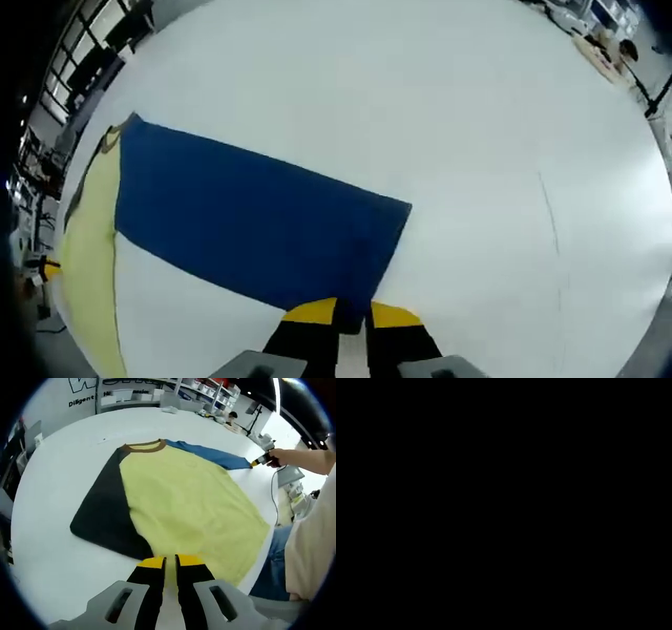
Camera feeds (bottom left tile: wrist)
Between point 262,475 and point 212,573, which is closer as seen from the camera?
point 212,573

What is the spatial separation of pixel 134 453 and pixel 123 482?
11.2 cm

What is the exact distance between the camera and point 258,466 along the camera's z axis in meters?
0.494

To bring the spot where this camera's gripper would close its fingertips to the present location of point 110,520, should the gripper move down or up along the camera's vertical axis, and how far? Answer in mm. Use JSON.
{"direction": "up", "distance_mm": 24}

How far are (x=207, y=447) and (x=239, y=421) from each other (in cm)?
198.0

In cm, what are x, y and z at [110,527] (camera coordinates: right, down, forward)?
(-9.4, 3.7, 15.5)

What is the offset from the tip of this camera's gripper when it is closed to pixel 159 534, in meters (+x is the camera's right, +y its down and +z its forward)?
(-0.015, -0.003, 0.047)

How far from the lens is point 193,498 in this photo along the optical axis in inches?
8.90

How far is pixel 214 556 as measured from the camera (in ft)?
0.555

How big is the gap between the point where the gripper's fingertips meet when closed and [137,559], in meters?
0.059

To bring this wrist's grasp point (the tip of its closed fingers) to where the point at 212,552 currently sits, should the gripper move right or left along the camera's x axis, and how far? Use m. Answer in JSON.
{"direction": "right", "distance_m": 0.076}

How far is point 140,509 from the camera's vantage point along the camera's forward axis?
0.609 feet

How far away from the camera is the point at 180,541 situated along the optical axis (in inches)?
6.80

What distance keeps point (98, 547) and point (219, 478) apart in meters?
0.322

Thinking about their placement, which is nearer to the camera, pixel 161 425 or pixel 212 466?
pixel 212 466

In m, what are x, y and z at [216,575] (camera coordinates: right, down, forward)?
(0.080, 0.122, 0.151)

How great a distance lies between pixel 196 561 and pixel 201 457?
32.2 cm

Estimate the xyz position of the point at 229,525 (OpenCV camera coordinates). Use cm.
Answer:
(12.5, 4.6, 21.0)

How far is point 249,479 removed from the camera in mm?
352

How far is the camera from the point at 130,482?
0.691 ft

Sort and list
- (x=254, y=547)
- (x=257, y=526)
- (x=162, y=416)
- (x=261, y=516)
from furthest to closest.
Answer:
(x=162, y=416) → (x=261, y=516) → (x=257, y=526) → (x=254, y=547)

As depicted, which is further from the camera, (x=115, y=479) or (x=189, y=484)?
(x=189, y=484)

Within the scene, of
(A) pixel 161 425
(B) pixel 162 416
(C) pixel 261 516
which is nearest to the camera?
(C) pixel 261 516

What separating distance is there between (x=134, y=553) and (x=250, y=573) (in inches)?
9.36

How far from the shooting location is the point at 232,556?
17.4 centimetres

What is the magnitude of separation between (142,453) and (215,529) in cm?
26.0

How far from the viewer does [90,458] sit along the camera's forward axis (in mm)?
231
